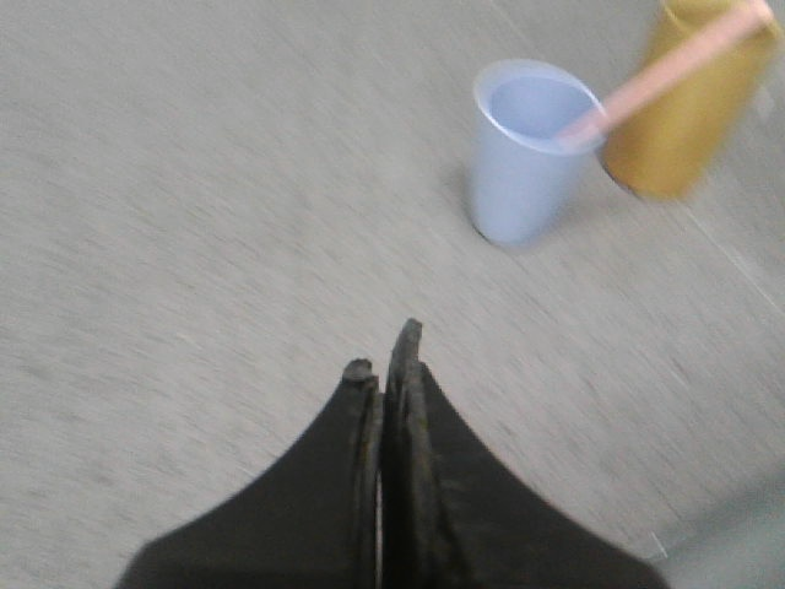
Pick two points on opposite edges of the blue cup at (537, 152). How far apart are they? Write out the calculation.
True size ≈ 7.4 cm
Opposite edges: (474, 151), (590, 154)
Size in the image = √((590 - 474)² + (154 - 151)²) = 116 px
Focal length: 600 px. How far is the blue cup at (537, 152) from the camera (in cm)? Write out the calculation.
Depth = focal length × true size / size in the image = 600 × 7.4 / 116 = 38.3 cm
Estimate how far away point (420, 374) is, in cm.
11.2
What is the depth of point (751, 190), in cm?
51.1
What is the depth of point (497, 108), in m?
0.406
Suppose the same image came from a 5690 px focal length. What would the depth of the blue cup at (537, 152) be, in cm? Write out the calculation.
Depth = focal length × true size / size in the image = 5690 × 7.4 / 116 = 363.0 cm
